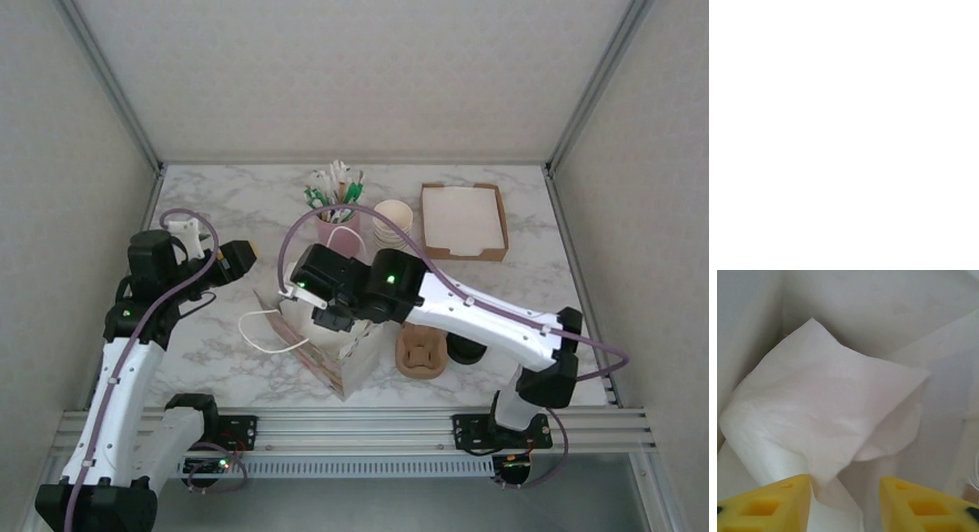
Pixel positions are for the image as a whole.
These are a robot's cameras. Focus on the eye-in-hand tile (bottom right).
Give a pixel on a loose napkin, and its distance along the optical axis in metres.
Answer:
(823, 407), 0.125 metres

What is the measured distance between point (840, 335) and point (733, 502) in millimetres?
167

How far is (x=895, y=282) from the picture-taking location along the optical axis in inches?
5.05

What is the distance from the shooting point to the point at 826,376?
0.14 m

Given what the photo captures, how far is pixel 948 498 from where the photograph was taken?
0.07 metres

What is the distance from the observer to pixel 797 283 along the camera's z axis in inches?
6.05

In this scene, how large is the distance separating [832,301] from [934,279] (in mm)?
76

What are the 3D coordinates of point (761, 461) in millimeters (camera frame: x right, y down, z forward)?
(-51, 35, 124)

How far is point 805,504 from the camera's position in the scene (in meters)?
0.08

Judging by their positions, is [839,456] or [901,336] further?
[901,336]

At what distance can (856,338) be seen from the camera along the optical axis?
0.643 feet

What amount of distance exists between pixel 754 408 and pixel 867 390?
0.07 m

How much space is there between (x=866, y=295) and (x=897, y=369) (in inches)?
2.19

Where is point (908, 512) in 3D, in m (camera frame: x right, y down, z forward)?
(0.018, 0.032, 0.062)

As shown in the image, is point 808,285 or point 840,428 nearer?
point 840,428

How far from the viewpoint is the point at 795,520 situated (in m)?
0.07

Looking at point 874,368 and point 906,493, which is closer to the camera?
point 906,493

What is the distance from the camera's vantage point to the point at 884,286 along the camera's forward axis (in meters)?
0.13
